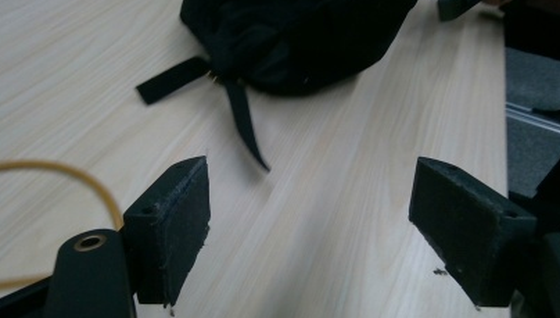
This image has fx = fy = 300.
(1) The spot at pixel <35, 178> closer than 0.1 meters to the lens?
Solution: no
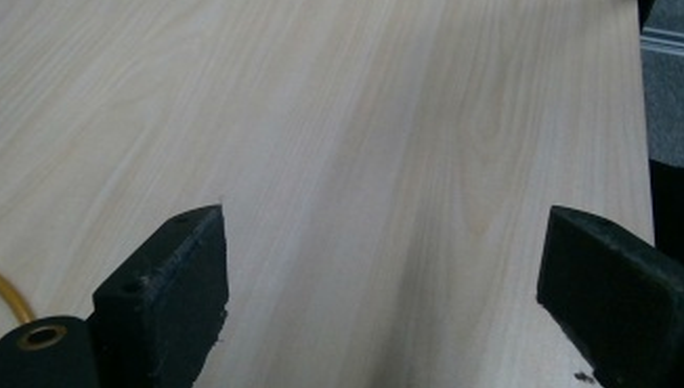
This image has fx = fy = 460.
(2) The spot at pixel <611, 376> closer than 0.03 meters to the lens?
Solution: no
